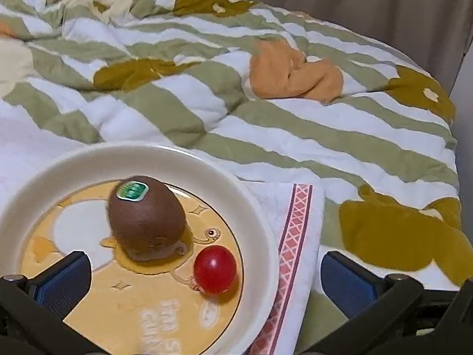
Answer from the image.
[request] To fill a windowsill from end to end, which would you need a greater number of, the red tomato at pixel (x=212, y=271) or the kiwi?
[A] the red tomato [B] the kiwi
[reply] [A] the red tomato
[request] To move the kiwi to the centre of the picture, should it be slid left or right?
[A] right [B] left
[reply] [A] right
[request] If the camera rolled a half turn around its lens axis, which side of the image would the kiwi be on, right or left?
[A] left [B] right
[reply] [B] right
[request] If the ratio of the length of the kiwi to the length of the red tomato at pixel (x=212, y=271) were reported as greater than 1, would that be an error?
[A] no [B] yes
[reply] [A] no
